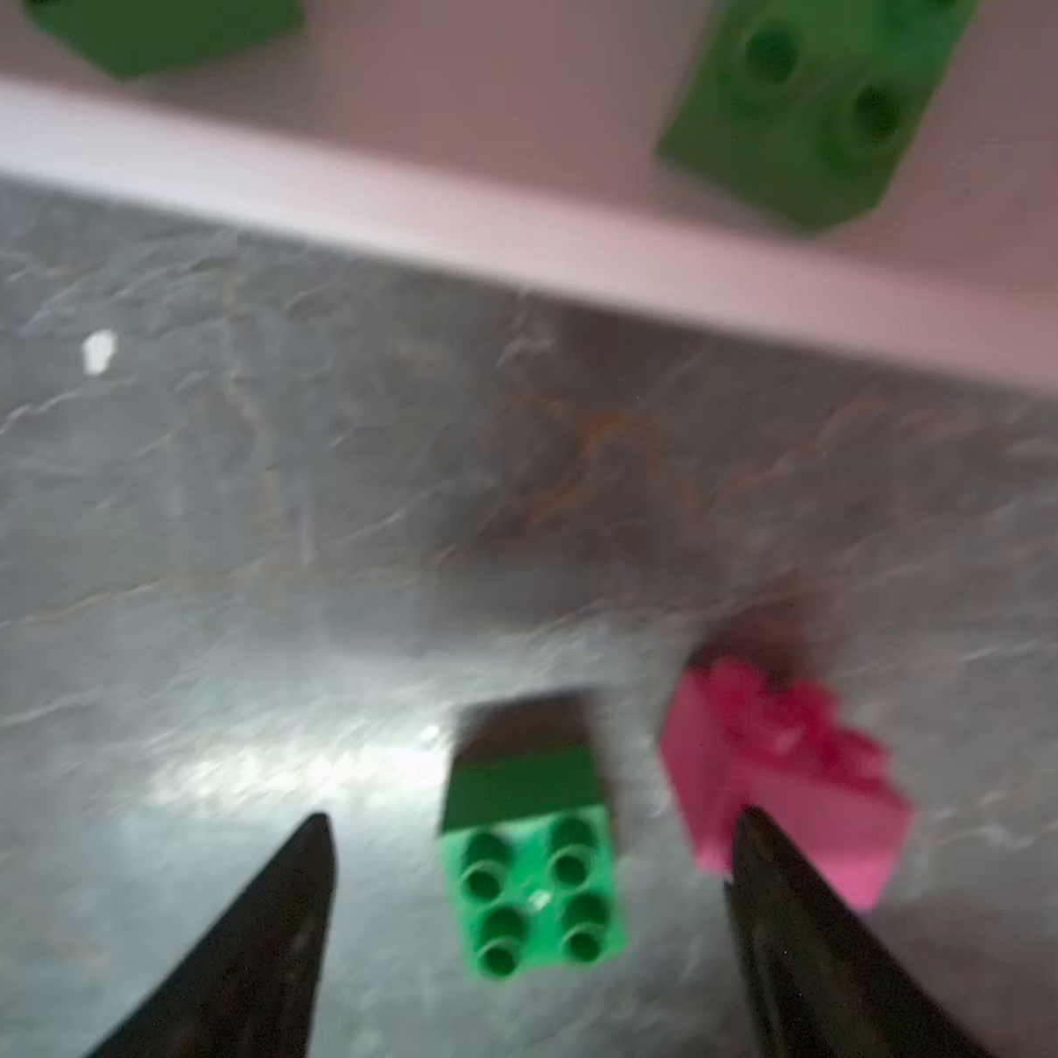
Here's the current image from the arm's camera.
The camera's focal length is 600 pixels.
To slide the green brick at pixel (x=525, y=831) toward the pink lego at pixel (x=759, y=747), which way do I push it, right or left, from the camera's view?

Right

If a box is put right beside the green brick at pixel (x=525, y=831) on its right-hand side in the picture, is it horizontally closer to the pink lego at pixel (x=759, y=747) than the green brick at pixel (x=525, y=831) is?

Yes

